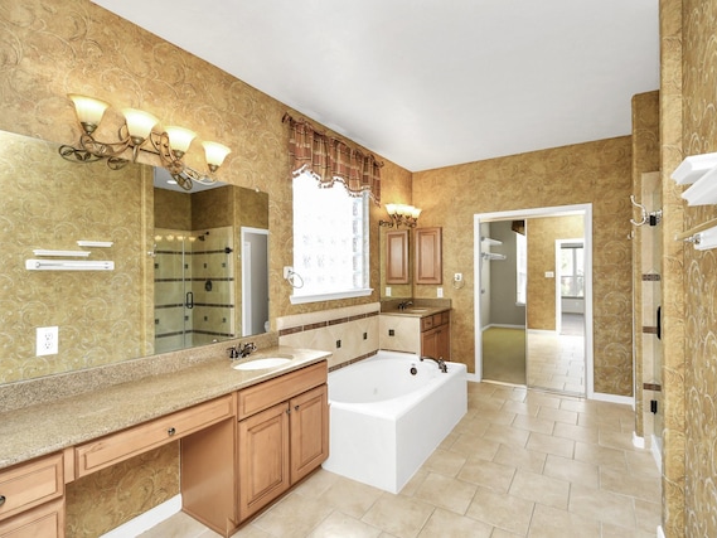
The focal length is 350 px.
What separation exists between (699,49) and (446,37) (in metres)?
1.21

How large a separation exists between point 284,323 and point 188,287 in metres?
0.80

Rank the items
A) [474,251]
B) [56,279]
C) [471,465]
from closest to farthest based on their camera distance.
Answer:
1. [56,279]
2. [471,465]
3. [474,251]

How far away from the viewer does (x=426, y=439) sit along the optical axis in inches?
101

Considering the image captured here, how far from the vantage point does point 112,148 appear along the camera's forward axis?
6.15ft

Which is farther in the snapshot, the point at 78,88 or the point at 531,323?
the point at 531,323

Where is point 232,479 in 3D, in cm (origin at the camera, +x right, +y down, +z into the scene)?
(-65, 109, 185)

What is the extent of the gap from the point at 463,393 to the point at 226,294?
7.52ft

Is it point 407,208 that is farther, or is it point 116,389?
point 407,208

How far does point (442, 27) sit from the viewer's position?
1974mm

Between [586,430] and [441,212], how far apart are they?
2.81m

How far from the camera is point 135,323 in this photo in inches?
76.9

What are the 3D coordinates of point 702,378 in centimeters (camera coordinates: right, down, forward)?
(135, 43, 132)

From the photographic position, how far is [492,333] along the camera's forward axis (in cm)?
454

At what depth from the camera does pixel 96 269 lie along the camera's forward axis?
1.81 meters

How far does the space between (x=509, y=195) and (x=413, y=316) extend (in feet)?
6.05

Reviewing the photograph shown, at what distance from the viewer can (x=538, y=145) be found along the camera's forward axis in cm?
378

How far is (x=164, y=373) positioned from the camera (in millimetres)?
2021

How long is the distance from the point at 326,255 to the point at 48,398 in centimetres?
224

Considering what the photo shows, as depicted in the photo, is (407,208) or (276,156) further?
(407,208)

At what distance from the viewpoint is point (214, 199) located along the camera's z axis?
7.65 ft

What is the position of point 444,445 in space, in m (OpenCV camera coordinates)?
(0.68, 1.39, 2.74)

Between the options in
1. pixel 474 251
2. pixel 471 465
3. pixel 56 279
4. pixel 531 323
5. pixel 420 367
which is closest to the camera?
pixel 56 279
